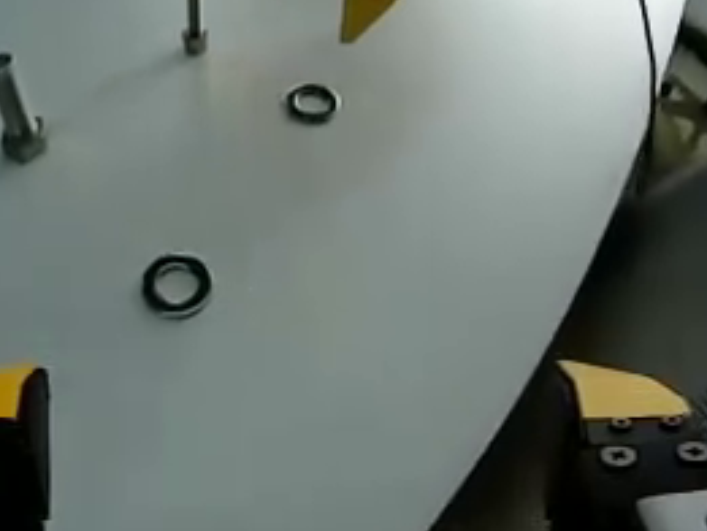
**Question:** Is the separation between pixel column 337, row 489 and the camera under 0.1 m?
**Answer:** Nope.

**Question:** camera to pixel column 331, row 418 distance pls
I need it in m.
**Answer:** Approximately 0.256 m.

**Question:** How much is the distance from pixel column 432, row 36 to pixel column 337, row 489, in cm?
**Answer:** Approximately 34.5 cm.

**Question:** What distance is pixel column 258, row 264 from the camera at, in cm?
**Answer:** Approximately 29.3 cm.

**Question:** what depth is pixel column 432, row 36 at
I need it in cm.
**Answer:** Approximately 43.0 cm.

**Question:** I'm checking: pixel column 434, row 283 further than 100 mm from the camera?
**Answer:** Yep.

